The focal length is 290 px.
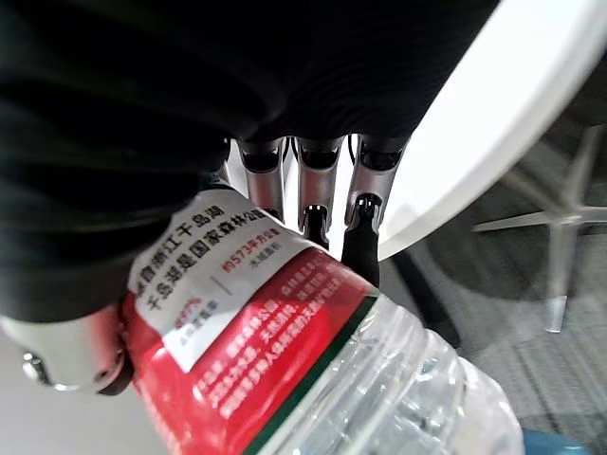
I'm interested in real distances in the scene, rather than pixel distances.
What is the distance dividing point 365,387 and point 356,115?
64 mm

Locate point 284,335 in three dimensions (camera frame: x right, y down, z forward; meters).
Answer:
(-0.003, 0.023, 0.068)

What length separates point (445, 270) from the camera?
810 mm

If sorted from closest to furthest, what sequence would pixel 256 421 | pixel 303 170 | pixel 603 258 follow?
1. pixel 256 421
2. pixel 303 170
3. pixel 603 258

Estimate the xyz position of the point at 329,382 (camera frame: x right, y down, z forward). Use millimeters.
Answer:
(8, 33, 65)

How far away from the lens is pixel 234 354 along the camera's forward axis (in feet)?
0.220

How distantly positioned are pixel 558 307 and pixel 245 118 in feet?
2.422

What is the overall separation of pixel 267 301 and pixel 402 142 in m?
0.072

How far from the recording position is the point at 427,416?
0.232 feet

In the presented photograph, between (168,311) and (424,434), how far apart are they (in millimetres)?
69

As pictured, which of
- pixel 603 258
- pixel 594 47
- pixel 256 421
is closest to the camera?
pixel 256 421

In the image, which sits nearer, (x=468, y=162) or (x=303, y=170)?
(x=303, y=170)

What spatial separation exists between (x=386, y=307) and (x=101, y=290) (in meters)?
0.069

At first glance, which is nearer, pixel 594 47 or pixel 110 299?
pixel 110 299

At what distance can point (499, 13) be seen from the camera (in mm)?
181

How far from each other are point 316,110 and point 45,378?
0.313 ft

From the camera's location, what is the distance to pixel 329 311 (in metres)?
0.071

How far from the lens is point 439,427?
0.232 ft

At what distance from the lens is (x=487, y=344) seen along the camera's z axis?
650 mm

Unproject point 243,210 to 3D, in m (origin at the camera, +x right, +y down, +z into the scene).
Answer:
(-0.015, -0.008, 0.085)

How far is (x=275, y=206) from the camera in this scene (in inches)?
5.67

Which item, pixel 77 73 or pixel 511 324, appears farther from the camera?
pixel 511 324

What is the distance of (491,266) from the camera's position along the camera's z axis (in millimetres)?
699
